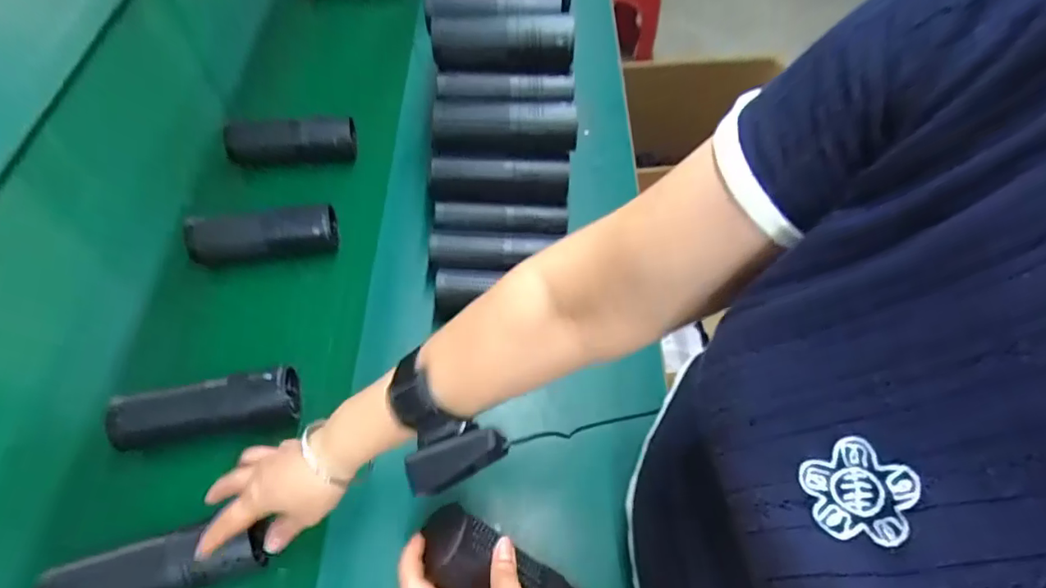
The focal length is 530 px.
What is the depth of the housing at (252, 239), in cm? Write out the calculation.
Edges: (185, 244), (338, 226)
True size ≈ 18.2 cm
Size in the image = sqrt((338 - 185)^2 + (244 - 226)^2) = 154 px
Depth = focal length * true size / size in the image = 530 * 18.2 / 154 = 62.6 cm
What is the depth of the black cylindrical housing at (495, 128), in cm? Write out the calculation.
Edges: (431, 128), (577, 128)
True size ≈ 16.5 cm
Size in the image = 577 - 431 = 146 px
Depth = focal length * true size / size in the image = 530 * 16.5 / 146 = 59.9 cm
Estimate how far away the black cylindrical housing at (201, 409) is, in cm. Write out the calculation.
Edges: (104, 425), (300, 393)
True size ≈ 19.7 cm
Size in the image = sqrt((300 - 104)^2 + (425 - 393)^2) = 199 px
Depth = focal length * true size / size in the image = 530 * 19.7 / 199 = 52.5 cm
